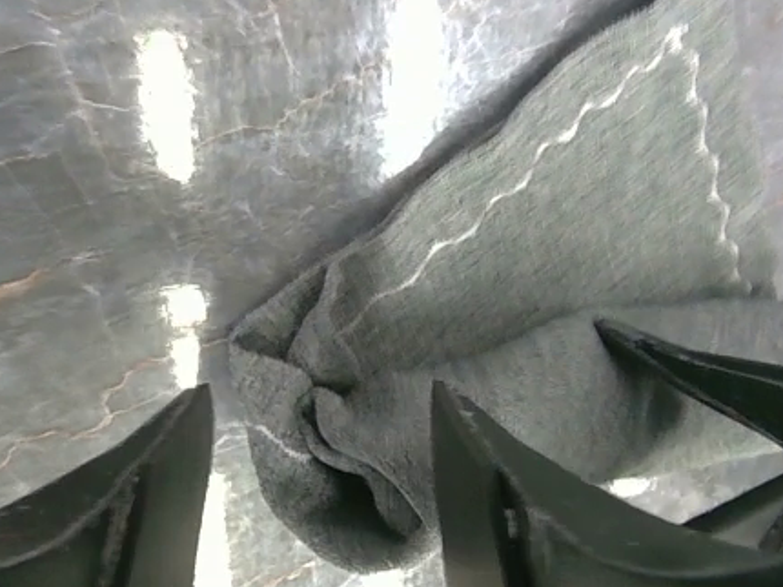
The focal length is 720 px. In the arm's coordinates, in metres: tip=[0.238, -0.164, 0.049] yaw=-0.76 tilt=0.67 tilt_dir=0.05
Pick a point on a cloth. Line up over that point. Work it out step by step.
Cloth: pixel (612, 197)
Where the gripper would land: (247, 334)
Offset right in the image ≈ 0.129 m
Offset up in the image ≈ 0.019 m
Image right, in the arm's axes = (cos(yaw), sin(yaw)) = (cos(-0.76), sin(-0.76)) = (0.725, -0.689)
Image up, in the arm's axes = (-sin(yaw), cos(yaw)) = (0.689, 0.725)
Move = offset right × image right + offset up × image up = 0.129 × (0.725, -0.689) + 0.019 × (0.689, 0.725) = (0.107, -0.075) m
Goal = tip + move = (0.238, -0.164) + (0.107, -0.075) = (0.345, -0.239) m
Length of the move = √(0.107² + (-0.075)²) = 0.131 m
Lined up before moving (within 0.02 m)? 0.131 ≥ 0.02, so no
